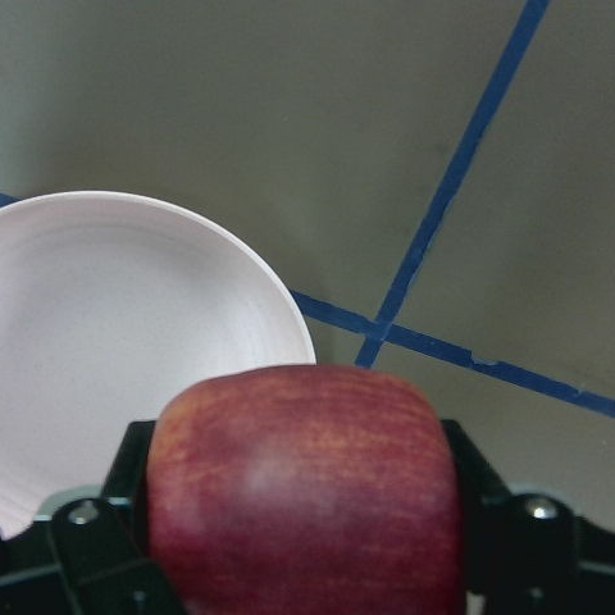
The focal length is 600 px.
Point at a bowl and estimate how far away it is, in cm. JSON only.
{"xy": [54, 323], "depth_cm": 28.1}
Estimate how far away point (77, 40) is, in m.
0.249
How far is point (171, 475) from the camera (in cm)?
12.5
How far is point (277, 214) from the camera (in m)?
0.282
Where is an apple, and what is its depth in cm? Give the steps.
Position in the image: (303, 483)
Edges: (147, 490), (456, 490)
Span in pixels = 456 - 147 = 309 px
Actual span ≈ 6.5 cm
Depth = focal length × actual span / span in pixels = 600 × 6.5 / 309 = 12.6 cm
